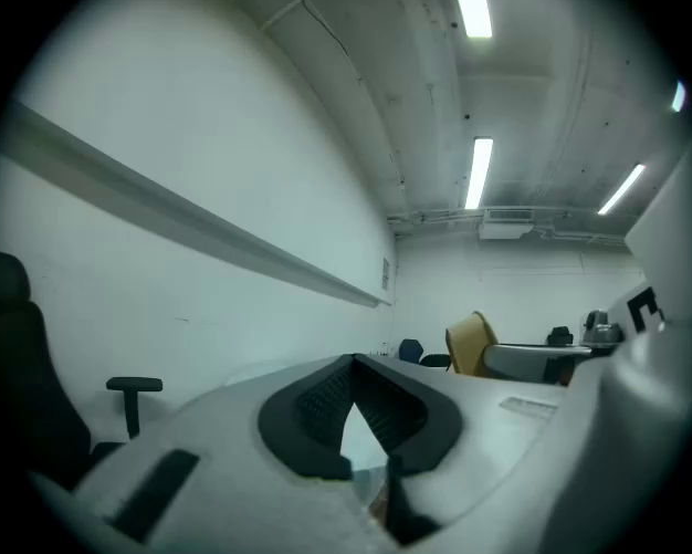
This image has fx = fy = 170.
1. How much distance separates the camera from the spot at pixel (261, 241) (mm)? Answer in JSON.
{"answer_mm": 926}
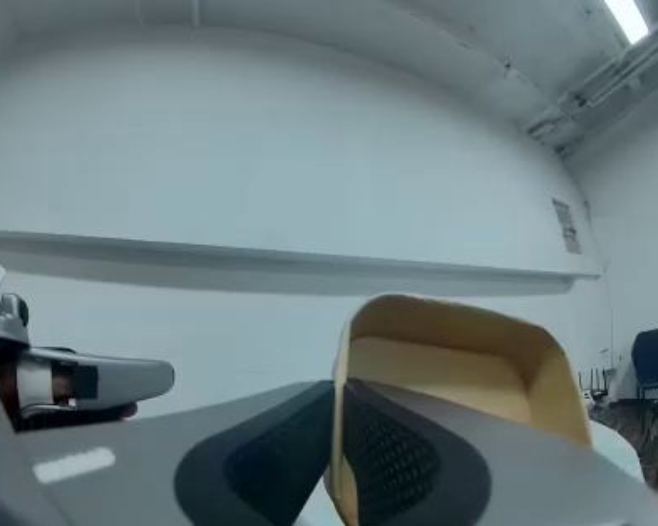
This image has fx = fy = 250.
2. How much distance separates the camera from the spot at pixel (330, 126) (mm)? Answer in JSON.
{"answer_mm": 1331}
